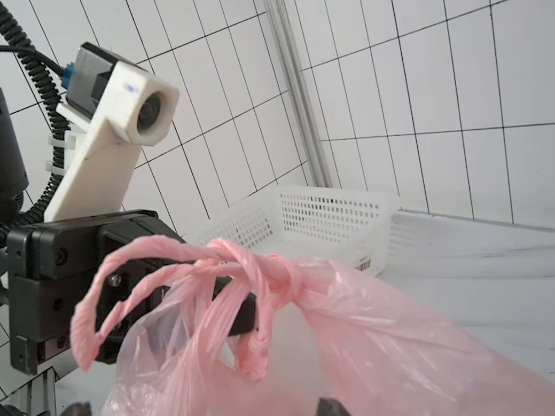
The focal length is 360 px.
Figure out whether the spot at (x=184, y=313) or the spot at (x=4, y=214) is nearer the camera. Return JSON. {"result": "spot at (x=184, y=313)"}
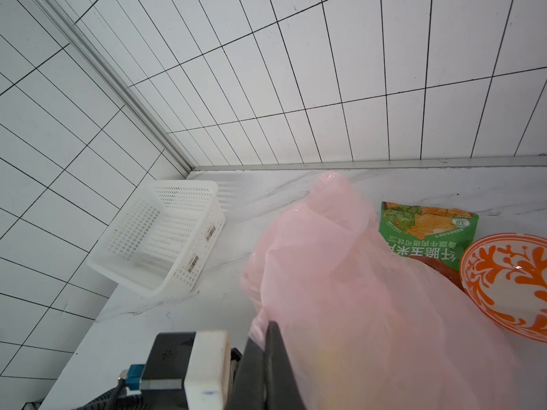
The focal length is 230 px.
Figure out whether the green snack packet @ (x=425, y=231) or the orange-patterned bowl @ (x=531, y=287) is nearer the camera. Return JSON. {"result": "orange-patterned bowl"}
